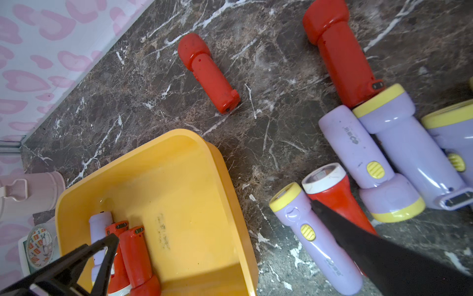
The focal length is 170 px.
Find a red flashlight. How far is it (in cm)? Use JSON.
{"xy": [193, 49], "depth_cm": 24.9}
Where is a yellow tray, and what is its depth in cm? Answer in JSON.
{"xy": [165, 187], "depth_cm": 27.4}
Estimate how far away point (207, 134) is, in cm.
26.3
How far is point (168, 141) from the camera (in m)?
0.216
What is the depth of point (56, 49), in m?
0.345
